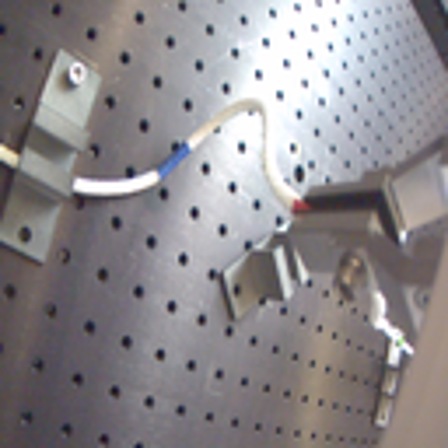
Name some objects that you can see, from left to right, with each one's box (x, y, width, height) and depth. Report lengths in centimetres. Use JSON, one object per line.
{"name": "gray metal bracket", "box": [0, 49, 102, 213], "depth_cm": 17.5}
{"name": "white cable", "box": [0, 144, 21, 24], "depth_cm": 17.1}
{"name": "silver screw", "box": [66, 63, 22, 25], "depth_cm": 18.9}
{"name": "gray metal bracket", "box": [224, 228, 84, 90], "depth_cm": 25.7}

